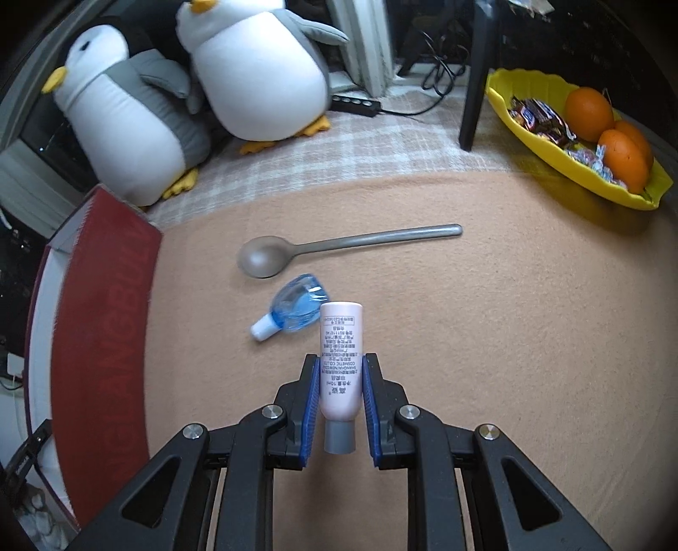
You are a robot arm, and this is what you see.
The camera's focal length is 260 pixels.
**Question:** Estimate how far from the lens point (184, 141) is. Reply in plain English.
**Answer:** Looks like 0.220 metres.

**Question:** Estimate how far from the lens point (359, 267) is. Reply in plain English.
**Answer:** Looks like 0.180 metres.

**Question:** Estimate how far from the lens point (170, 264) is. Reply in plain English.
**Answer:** Looks like 0.223 metres.

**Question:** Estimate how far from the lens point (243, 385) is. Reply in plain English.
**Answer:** Looks like 0.169 metres.

